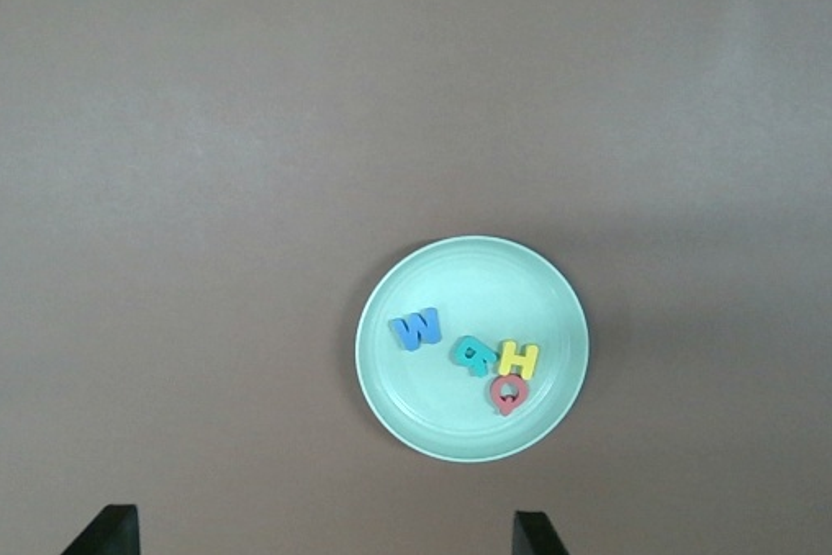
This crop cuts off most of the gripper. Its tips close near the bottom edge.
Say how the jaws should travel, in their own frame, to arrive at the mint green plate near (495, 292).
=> Right 12.2 centimetres / up 3.7 centimetres / forward 39.8 centimetres.
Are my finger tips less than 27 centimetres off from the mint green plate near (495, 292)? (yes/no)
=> No.
